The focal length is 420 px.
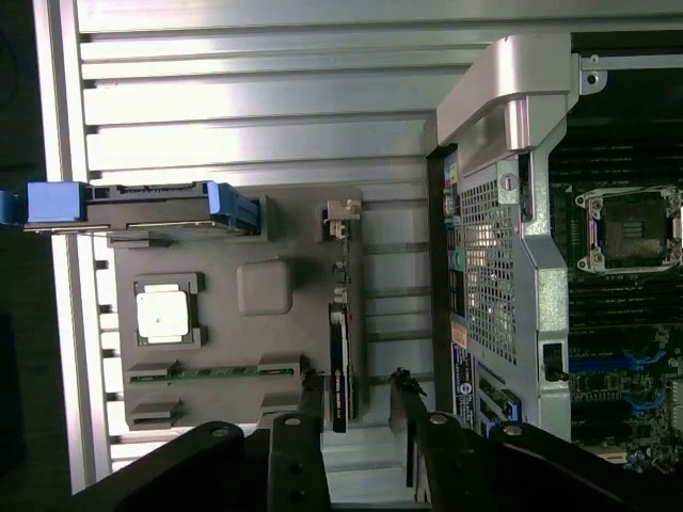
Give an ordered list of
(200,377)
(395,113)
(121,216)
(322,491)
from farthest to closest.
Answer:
(395,113) → (200,377) → (121,216) → (322,491)

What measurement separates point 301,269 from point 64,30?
0.979 ft

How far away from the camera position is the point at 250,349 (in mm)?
371

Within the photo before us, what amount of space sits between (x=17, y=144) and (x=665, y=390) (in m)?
1.524

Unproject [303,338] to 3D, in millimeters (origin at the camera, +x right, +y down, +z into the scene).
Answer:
(-33, 69, 373)

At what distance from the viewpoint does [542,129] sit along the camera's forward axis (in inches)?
8.47

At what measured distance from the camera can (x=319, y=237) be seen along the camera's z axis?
13.22 inches

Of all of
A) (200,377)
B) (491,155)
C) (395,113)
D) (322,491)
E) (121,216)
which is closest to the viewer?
(322,491)

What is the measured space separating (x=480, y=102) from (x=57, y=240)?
14.36 inches

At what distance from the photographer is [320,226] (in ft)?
1.091

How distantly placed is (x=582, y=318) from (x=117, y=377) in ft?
1.365

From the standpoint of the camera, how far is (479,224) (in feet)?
0.950

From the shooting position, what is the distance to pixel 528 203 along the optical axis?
22.9 centimetres

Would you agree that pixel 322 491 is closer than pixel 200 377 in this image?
Yes

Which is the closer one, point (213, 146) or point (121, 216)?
point (121, 216)

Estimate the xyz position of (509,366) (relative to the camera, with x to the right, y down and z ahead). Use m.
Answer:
(0.101, 0.063, 0.251)

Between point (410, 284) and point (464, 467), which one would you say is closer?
point (464, 467)

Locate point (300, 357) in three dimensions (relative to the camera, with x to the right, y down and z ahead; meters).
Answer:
(-0.035, 0.085, 0.367)

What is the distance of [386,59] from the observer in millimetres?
373

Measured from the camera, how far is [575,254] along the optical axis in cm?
36.5

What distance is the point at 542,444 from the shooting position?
0.094 m

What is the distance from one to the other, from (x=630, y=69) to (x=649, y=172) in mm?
192

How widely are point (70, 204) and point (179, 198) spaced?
0.179 ft
